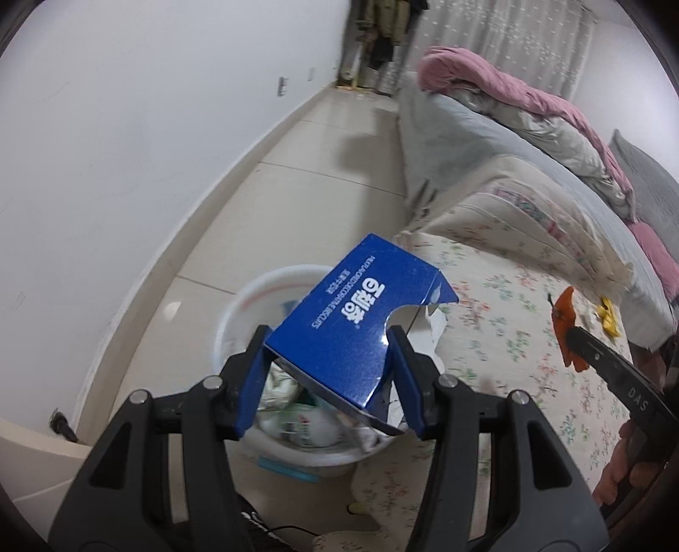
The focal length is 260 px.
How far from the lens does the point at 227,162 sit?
2.307ft

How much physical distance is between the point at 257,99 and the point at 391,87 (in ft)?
6.830

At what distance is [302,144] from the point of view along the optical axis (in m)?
1.103

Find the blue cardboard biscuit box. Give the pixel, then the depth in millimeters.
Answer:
[361, 323], 111 millimeters

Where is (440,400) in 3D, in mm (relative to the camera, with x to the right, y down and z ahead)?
(35, 42, 69)

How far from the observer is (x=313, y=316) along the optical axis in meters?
0.110

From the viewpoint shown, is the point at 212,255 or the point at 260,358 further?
the point at 212,255

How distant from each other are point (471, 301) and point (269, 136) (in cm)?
98.8

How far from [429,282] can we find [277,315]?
0.690 feet

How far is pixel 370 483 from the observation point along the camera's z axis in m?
0.213

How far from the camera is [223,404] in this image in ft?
0.230

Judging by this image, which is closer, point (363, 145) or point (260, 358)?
point (260, 358)

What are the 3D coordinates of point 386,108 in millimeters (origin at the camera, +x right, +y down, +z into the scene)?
(478, -1316, 1852)

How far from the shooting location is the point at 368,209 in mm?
866

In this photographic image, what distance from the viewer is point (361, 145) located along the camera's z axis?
3.970 ft

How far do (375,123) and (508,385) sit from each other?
1.695m

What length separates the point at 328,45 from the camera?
1337 mm

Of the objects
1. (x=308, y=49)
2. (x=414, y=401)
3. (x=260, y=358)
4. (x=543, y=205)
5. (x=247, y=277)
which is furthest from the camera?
(x=308, y=49)

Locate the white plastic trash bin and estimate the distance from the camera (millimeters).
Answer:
(238, 314), 224 millimeters
